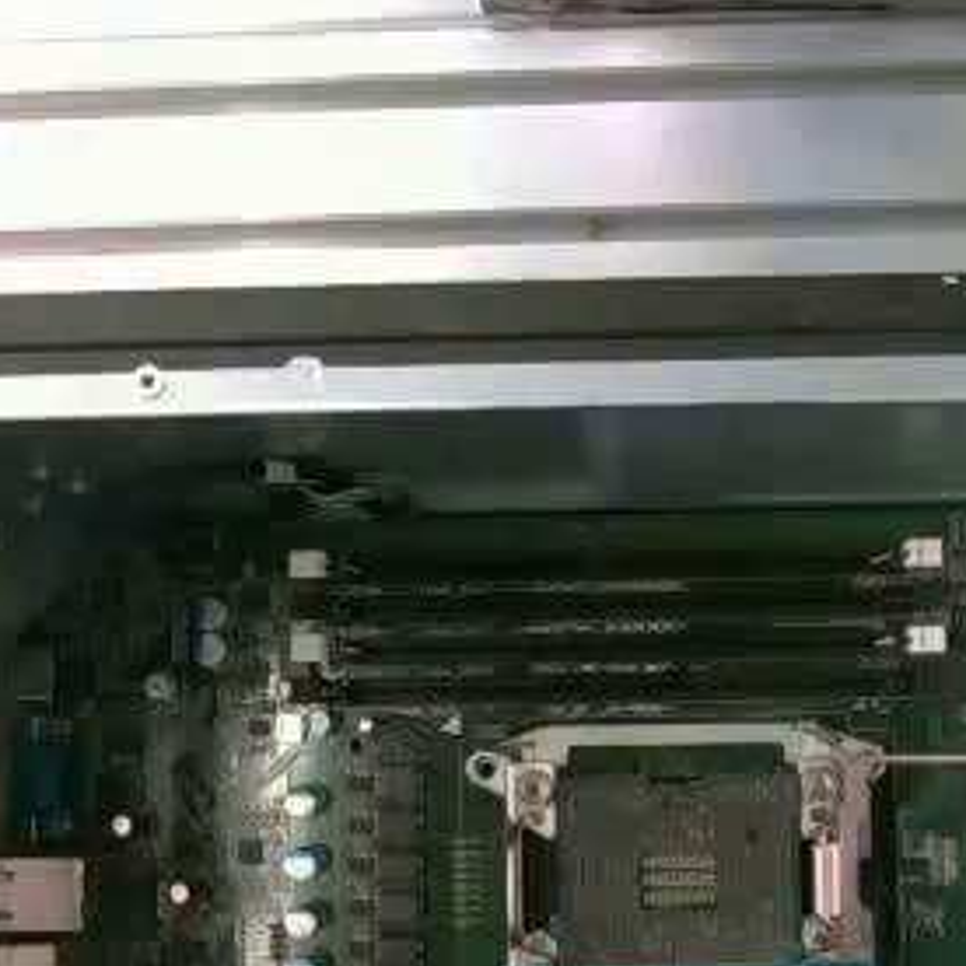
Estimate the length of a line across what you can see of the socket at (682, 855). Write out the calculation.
Real size ≈ 5.8 cm
Edge pixels: (558, 855), (796, 855)
Apparent size = 796 − 558 = 238 px
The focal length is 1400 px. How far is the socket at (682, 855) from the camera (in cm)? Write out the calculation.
Distance = focal length × real size ÷ apparent size = 1400 × 5.8 ÷ 238 = 34.1 cm
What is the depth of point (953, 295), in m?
0.200
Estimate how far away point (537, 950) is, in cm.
33.5
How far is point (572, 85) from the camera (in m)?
0.381
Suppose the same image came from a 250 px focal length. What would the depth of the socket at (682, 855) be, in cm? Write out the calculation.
Distance = focal length × real size ÷ apparent size = 250 × 5.8 ÷ 238 = 6.1 cm
